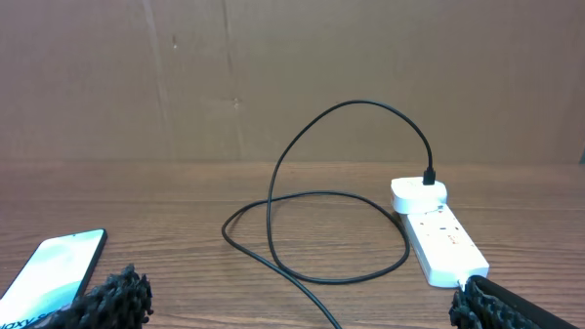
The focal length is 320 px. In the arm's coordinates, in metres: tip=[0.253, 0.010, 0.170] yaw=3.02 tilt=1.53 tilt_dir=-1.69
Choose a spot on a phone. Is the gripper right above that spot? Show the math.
Phone: pixel (51, 281)
Going straight down, the gripper lands: below the image
Gap right in the image ≈ -0.285 m
Gap up in the image ≈ 0.183 m
Image right, in the arm's axes = (cos(yaw), sin(yaw)) = (cos(3.02), sin(3.02)) = (-0.993, 0.121)
Image up, in the arm's axes = (-sin(yaw), cos(yaw)) = (-0.121, -0.993)
Move = gap right × image right + gap up × image up = -0.285 × (-0.993, 0.121) + 0.183 × (-0.121, -0.993) = (0.261, -0.216) m
New position = tip + move = (0.253, 0.010) + (0.261, -0.216) = (0.514, -0.206) m
Length of the move = √(0.261² + (-0.216)²) = 0.339 m
Lined up (within 0.02 m)? 0.339 ≥ 0.02, so no
